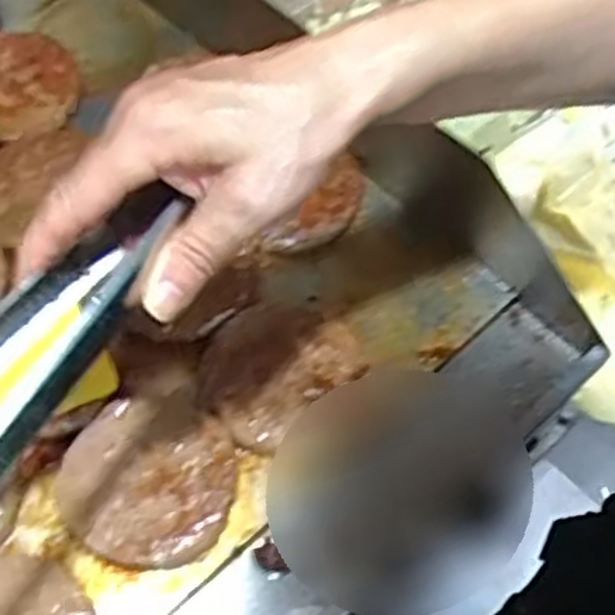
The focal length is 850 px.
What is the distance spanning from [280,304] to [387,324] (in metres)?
0.066

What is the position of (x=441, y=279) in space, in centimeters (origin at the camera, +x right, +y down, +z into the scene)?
(8.2, -1.5, 55.8)

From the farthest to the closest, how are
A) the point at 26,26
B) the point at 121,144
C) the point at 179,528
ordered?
the point at 26,26
the point at 179,528
the point at 121,144

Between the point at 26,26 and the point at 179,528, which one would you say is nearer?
the point at 179,528

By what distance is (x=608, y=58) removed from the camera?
395mm

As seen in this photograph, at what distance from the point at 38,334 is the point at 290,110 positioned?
5.14 inches

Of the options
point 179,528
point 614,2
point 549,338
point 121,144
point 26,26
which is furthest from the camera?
point 26,26

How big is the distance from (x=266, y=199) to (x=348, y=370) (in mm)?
203

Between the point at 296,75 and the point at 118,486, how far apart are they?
24.5cm

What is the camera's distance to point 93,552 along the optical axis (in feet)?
1.477

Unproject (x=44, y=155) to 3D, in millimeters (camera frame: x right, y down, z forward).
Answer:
(-173, -97, 572)

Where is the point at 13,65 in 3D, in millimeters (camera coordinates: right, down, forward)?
(-203, -162, 607)

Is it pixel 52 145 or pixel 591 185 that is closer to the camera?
pixel 52 145

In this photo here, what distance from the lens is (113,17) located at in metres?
0.659

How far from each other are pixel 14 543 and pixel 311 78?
29.3 centimetres

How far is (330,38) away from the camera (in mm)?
337

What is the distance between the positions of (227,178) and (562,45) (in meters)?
0.155

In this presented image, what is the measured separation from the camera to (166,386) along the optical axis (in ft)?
1.650

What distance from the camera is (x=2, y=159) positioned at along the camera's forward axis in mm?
574

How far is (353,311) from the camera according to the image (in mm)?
536

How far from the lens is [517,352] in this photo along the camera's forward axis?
54.2 centimetres

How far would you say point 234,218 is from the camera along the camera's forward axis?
0.322 m

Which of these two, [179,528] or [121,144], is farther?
[179,528]
